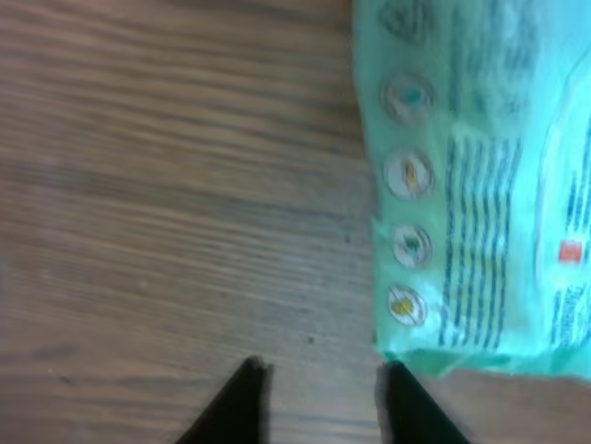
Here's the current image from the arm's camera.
* **viewer distance to pixel (272,144) (centimetres):** 13.5
* **pixel (180,333) ↔ pixel (200,175) distance (centimetres):** 7.6
* **pixel (84,223) z-depth (centimetres):** 17.0
* **Euclidean distance pixel (84,223) to pixel (378,430) (centimetres):** 14.9
* **pixel (378,430) camera distance (centimetres):** 18.3
* **pixel (335,65) depth (centimetres):** 11.9
